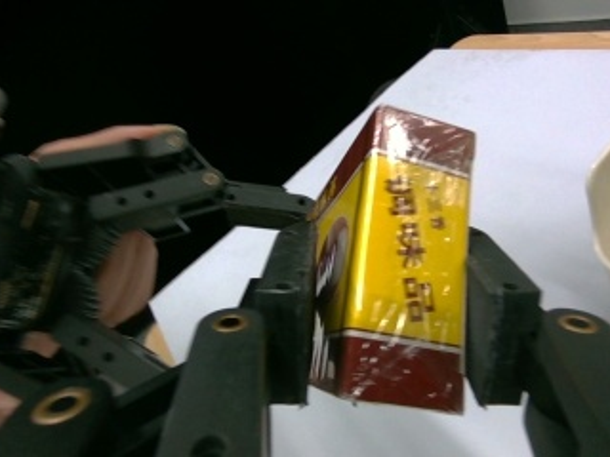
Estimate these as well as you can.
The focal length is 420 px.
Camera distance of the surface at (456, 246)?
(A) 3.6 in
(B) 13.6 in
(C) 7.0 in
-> (A)
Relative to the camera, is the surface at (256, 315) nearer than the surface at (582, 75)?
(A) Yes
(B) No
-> (A)
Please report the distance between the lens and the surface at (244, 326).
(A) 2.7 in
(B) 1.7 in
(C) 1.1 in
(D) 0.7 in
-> (A)
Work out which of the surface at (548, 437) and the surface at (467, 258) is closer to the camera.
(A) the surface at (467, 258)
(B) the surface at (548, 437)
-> (B)
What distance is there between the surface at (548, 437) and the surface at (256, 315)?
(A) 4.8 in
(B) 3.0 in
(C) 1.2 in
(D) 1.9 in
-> (D)
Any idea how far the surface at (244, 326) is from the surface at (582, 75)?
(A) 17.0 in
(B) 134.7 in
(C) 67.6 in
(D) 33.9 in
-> (A)
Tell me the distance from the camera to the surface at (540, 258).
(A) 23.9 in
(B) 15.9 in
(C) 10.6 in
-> (C)
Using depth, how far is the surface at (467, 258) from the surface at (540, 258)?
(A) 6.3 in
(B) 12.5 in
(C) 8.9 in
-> (C)
